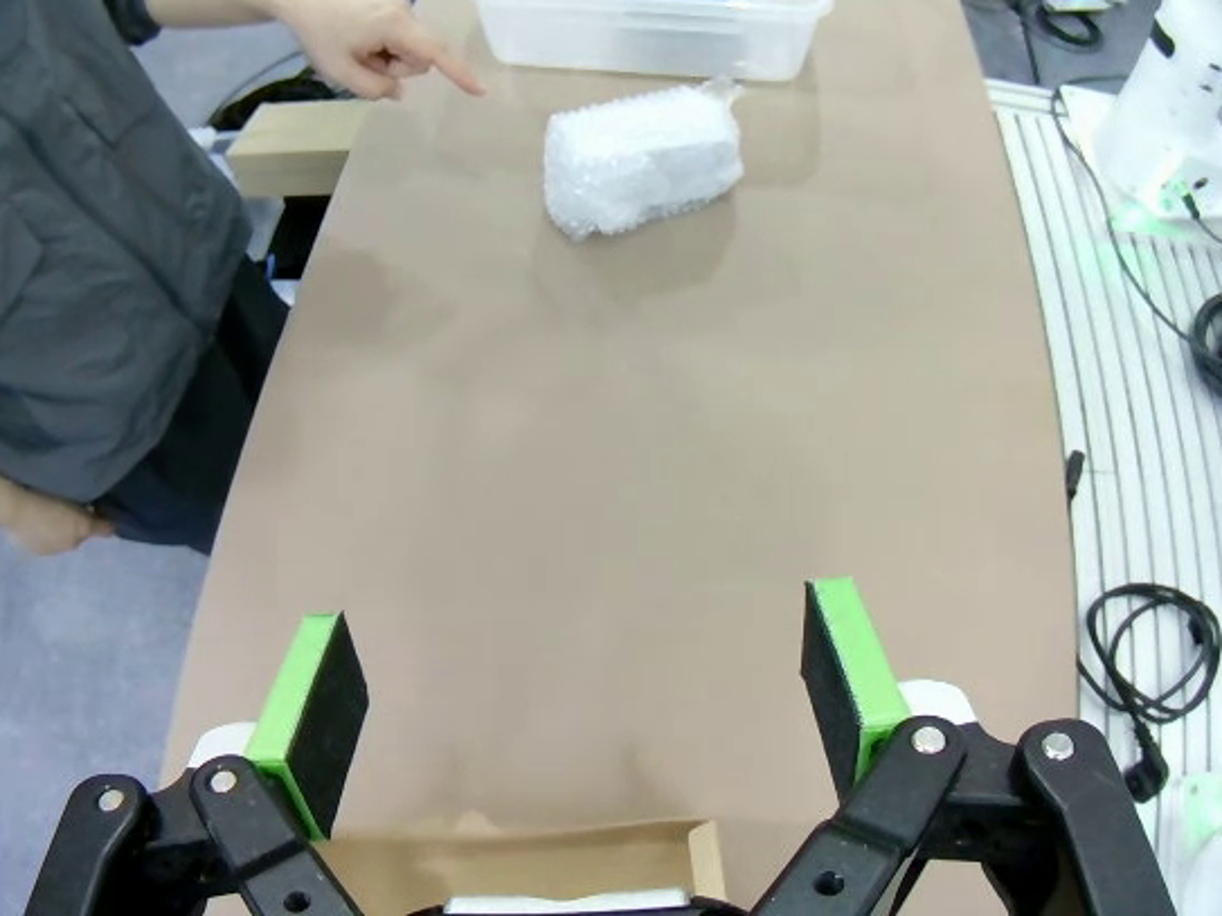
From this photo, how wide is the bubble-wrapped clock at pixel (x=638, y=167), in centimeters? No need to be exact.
10 cm.
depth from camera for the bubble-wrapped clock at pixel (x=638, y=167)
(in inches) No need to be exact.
23 in.
